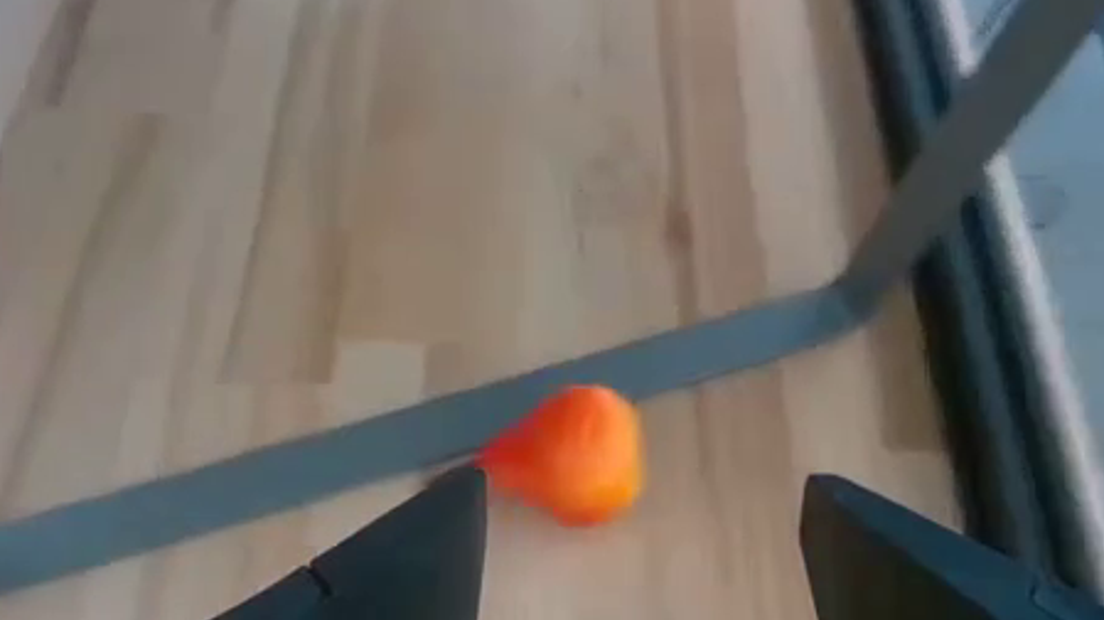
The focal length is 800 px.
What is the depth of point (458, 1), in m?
0.251
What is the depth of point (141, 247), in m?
0.204
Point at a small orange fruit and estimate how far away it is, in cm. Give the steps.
Location: (574, 451)
Edge pixels: (522, 502), (637, 418)
Span in pixels = sqrt((637 - 522)^2 + (502 - 418)^2) = 142 px
True span ≈ 3.2 cm
Distance from the camera = focal length * true span / span in pixels = 800 * 3.2 / 142 = 18.0 cm
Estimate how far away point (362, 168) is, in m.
0.221
